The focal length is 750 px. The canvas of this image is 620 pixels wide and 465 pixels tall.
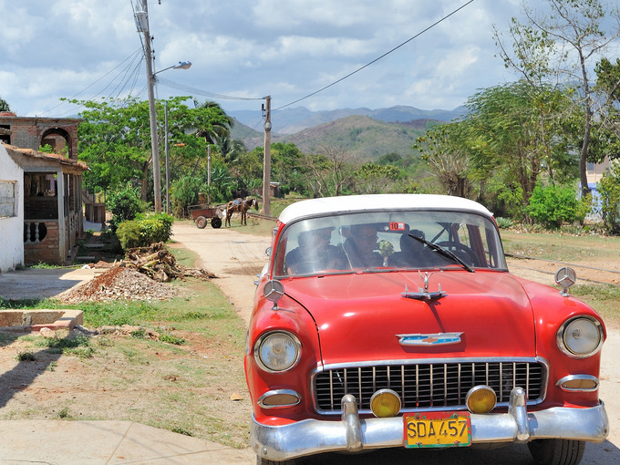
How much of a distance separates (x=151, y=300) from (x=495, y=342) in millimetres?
9275

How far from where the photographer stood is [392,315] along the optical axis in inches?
169

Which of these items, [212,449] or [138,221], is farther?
[138,221]

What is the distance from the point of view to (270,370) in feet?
13.8

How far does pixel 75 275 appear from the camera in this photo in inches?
621

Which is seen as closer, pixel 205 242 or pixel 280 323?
pixel 280 323

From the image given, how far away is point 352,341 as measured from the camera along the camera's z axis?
13.9 feet

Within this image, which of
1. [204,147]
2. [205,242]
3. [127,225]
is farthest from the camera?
[204,147]

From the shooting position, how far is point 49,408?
5.65m

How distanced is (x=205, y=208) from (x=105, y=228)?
273 inches

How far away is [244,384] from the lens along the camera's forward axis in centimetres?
757

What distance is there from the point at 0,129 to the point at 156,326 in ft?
36.3

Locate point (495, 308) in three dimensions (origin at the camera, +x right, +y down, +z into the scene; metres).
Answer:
(1.07, 0.44, 4.39)

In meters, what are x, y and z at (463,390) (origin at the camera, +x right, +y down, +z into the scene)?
(0.87, 0.90, 4.30)

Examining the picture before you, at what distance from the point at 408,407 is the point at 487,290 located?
90cm

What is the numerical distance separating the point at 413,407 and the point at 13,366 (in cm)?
415

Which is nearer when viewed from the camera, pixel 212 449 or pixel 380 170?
pixel 212 449

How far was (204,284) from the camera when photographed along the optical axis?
629 inches

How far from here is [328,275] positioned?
5.22m

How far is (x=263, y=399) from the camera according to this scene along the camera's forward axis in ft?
13.9

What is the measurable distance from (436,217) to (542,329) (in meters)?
1.39

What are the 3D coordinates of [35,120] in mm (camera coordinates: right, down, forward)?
(-12406, -5040, 33136)

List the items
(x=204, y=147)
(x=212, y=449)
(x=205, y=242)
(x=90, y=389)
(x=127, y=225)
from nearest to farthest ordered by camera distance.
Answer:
(x=212, y=449) → (x=90, y=389) → (x=127, y=225) → (x=205, y=242) → (x=204, y=147)
